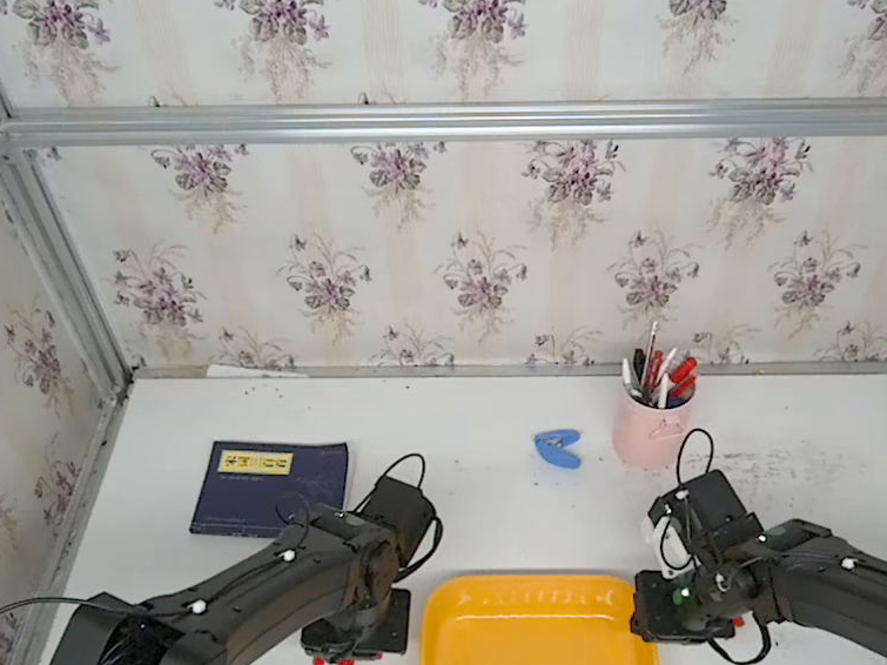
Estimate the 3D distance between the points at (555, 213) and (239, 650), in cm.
74.4
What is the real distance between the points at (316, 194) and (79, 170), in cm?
27.7
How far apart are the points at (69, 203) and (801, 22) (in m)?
0.88
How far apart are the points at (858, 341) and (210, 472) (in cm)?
92.5
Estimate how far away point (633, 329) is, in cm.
123.4
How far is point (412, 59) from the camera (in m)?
0.94
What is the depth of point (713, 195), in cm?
107.5
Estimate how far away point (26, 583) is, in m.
1.05
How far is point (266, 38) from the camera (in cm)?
91.6
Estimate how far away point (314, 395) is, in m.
1.22
